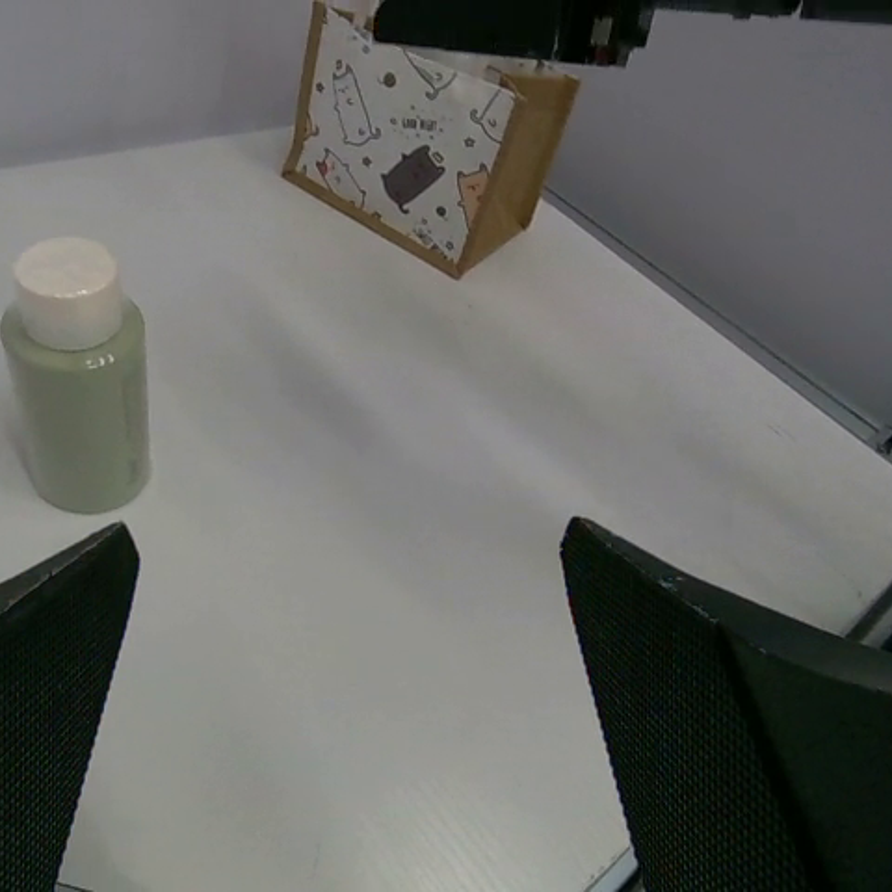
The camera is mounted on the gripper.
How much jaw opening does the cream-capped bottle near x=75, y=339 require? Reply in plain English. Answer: The width across the cream-capped bottle near x=75, y=339 works out to 6.4 cm.
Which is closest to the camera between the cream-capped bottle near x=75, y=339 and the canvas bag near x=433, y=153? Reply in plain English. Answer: Of the two, the cream-capped bottle near x=75, y=339 and the canvas bag near x=433, y=153, the one nearest the camera is the cream-capped bottle.
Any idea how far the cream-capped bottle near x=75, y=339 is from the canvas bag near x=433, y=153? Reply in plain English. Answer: The vector from the cream-capped bottle near x=75, y=339 to the canvas bag near x=433, y=153 has a length of 38.6 cm.
